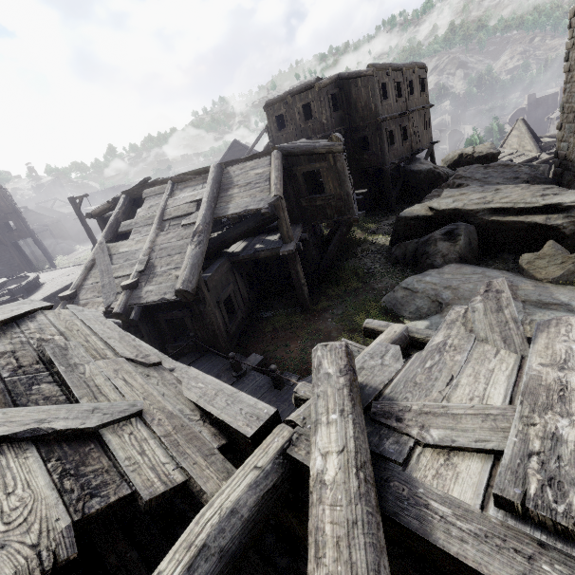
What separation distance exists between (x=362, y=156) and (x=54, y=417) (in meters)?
21.4

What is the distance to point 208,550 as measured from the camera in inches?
78.0

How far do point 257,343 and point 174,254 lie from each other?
4.06 metres

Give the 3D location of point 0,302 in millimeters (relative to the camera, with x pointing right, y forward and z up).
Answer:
(-15426, 16480, -778)

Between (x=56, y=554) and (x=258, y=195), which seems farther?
(x=258, y=195)

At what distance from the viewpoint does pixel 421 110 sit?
76.8ft

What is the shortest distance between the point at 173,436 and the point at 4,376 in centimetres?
191

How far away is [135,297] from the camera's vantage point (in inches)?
361

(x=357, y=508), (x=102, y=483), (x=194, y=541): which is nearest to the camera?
(x=357, y=508)

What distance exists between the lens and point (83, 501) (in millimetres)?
2114

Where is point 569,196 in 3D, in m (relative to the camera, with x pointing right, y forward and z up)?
(10.22, 10.90, 3.29)

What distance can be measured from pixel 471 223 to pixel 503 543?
12.9m

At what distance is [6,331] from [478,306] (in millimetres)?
6252

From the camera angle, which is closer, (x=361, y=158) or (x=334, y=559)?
(x=334, y=559)

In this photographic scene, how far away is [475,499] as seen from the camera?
191cm

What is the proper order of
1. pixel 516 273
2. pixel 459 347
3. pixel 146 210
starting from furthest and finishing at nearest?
1. pixel 146 210
2. pixel 516 273
3. pixel 459 347

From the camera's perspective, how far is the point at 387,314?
399 inches

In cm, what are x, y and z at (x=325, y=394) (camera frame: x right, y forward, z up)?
(32, 248, -87)

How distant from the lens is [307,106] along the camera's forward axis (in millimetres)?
23987

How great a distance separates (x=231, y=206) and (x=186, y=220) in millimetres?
1722

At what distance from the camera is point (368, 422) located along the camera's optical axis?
2629mm

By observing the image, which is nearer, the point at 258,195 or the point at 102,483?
the point at 102,483

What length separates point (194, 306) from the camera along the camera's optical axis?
951 cm
